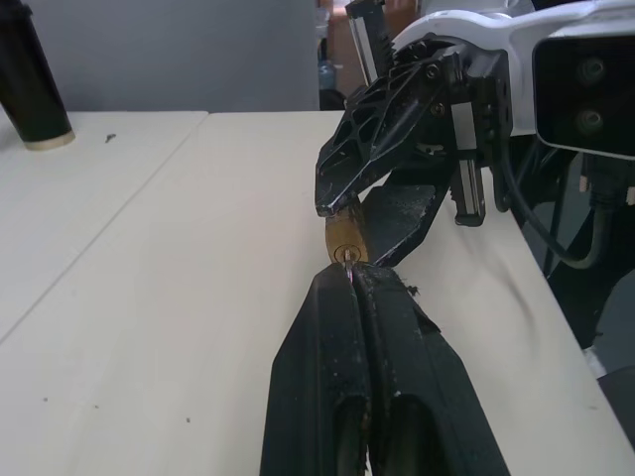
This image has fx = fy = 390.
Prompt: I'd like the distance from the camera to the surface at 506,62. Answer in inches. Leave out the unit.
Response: 5.7

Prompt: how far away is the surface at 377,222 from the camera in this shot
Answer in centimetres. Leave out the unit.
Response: 14.7

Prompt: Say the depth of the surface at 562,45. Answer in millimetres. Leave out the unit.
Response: 118

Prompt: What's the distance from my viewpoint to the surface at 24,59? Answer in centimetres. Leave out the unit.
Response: 50.6

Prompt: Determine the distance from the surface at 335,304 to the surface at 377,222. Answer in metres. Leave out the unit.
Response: 0.079

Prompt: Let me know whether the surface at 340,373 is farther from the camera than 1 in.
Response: yes

